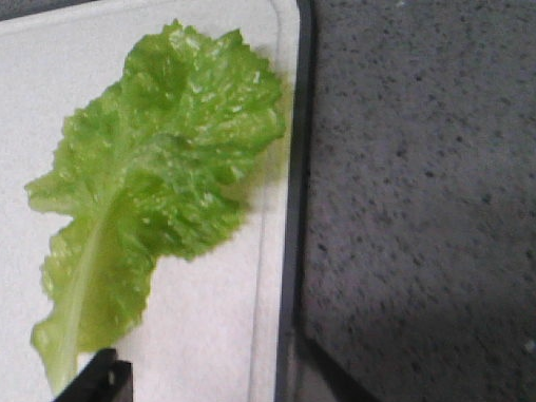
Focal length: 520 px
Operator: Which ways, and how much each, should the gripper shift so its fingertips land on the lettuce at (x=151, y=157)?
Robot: Left: 2.3 cm, up: 2.7 cm, forward: 12.1 cm
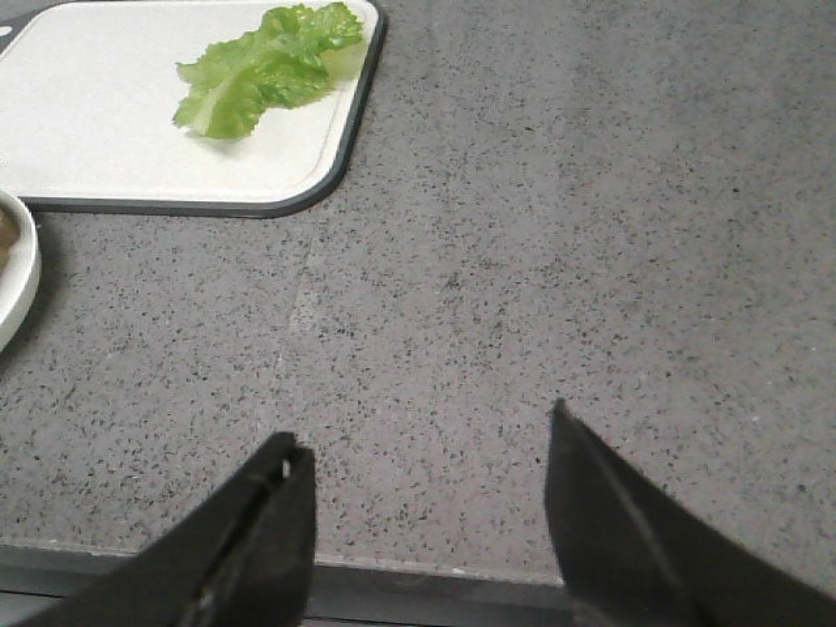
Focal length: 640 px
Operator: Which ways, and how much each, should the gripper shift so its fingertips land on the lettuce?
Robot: Left: 11.5 cm, up: 6.0 cm, forward: 36.9 cm
